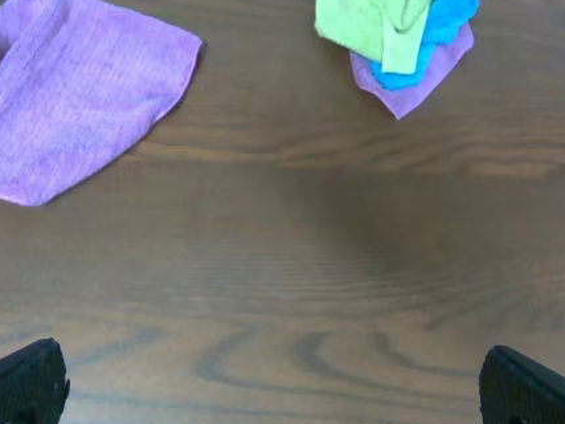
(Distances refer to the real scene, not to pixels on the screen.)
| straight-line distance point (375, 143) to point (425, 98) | 0.099 m |
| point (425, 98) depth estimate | 0.541 m |
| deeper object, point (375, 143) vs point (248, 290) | point (375, 143) |
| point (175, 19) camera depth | 0.542 m |
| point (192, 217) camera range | 0.445 m |
